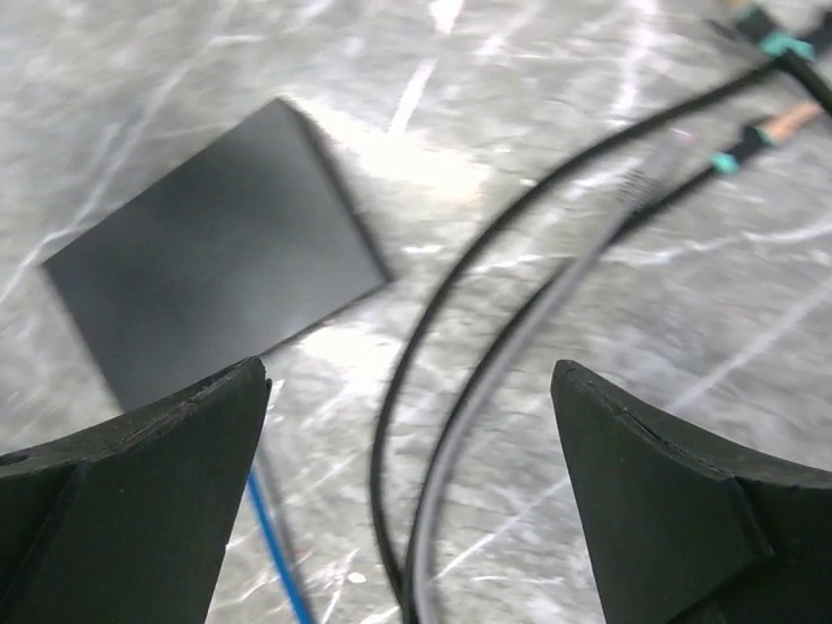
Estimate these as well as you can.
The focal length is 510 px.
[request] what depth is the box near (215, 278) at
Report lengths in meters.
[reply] Roughly 0.247m.
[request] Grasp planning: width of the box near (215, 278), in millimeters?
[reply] 98mm
